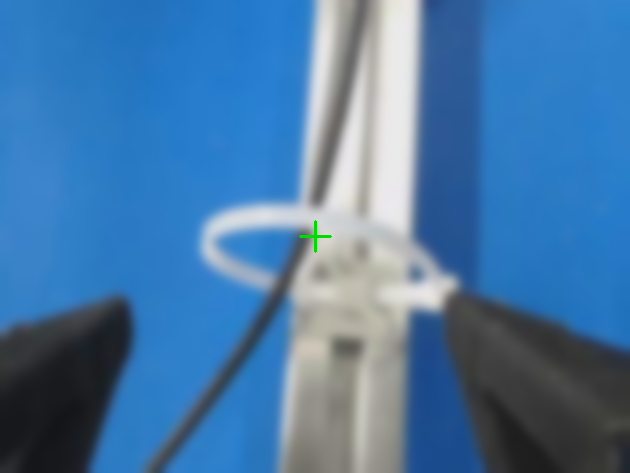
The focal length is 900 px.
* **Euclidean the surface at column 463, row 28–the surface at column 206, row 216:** 10 centimetres
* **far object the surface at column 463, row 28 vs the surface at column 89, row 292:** The surface at column 463, row 28
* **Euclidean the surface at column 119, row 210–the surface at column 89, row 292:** 3 centimetres
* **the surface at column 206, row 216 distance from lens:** 26 centimetres
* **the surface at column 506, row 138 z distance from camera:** 28 centimetres
